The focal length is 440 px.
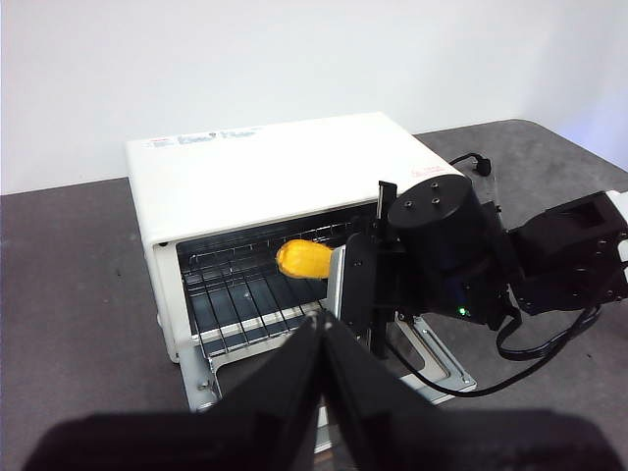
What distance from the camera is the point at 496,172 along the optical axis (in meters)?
0.933

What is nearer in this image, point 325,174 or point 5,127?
point 325,174

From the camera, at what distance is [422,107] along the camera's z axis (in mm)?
1025

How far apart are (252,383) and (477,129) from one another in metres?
1.125

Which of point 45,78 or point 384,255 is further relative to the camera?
point 45,78

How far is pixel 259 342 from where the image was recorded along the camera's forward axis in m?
0.518

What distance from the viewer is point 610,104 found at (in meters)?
1.258

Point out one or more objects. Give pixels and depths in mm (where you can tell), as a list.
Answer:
- oven (275, 166): 504 mm
- corn (302, 259)

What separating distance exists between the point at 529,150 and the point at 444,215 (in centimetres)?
86.4

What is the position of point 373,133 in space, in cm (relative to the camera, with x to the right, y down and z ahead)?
(6.8, -13.4, 58.5)

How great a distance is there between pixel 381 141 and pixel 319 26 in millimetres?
377

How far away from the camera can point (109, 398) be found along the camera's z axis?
1.603ft

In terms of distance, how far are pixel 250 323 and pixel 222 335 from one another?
35 millimetres

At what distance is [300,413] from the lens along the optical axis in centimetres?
8.7

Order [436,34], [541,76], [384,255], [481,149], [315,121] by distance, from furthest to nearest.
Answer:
[541,76] → [481,149] → [436,34] → [315,121] → [384,255]

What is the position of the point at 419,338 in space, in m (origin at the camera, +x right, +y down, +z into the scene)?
(0.117, 0.121, 0.531)

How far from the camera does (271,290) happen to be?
0.550 metres

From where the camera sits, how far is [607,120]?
1.294m
